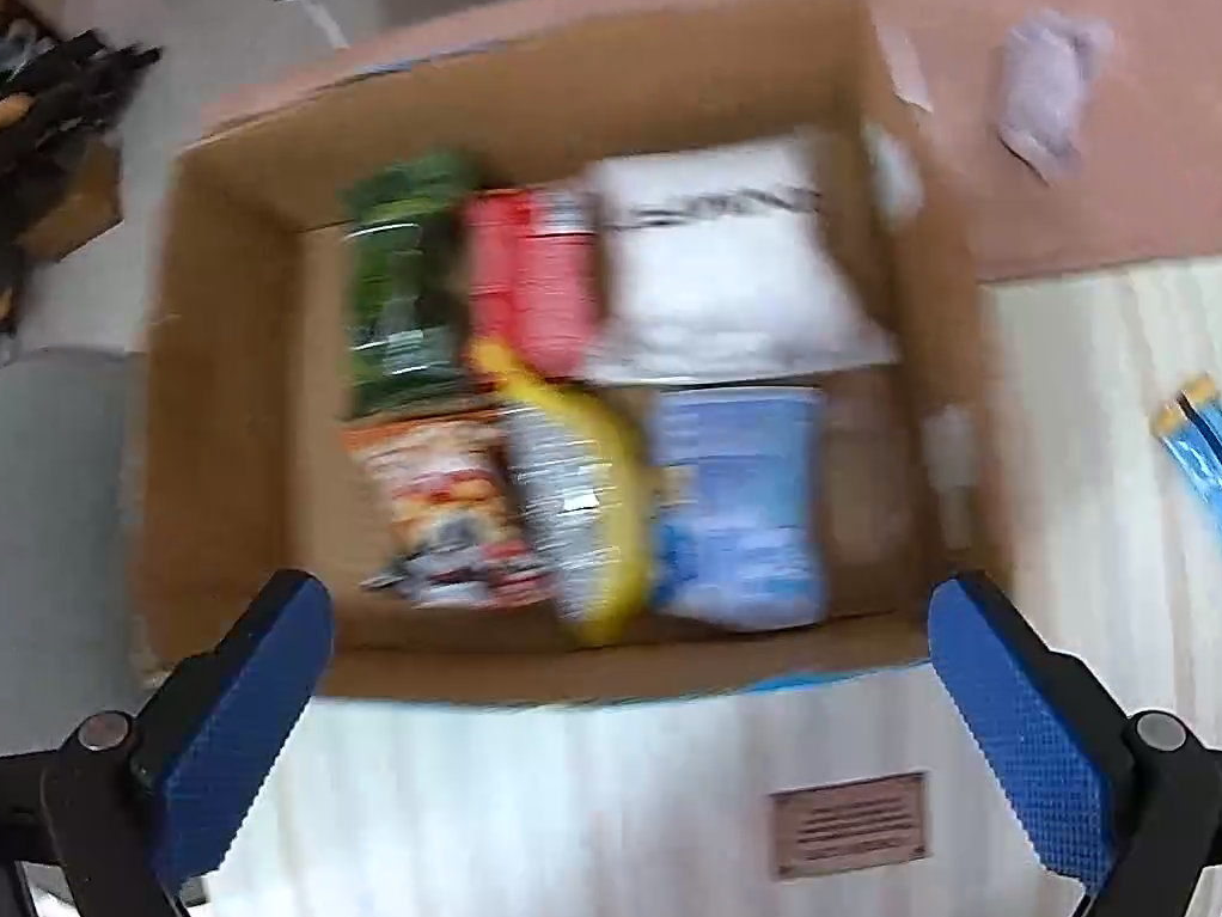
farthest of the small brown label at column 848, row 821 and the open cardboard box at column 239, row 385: open cardboard box
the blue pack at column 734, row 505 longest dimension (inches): 4
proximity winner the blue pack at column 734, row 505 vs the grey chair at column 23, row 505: blue pack
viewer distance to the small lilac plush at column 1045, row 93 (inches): 12
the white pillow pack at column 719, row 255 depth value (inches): 11
